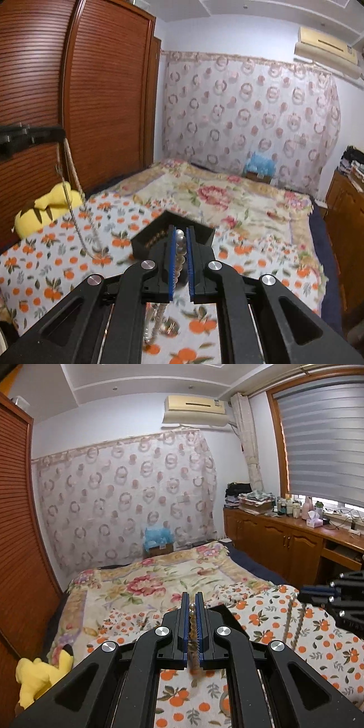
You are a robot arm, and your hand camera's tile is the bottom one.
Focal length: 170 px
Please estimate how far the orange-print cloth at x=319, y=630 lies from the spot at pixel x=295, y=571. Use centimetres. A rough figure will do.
127 centimetres.
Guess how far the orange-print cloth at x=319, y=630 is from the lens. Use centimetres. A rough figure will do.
30 centimetres.
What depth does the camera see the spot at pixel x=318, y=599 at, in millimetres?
152 millimetres.
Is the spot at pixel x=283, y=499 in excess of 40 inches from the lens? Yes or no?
Yes.
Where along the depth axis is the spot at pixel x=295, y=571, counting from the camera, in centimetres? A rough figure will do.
135 centimetres.
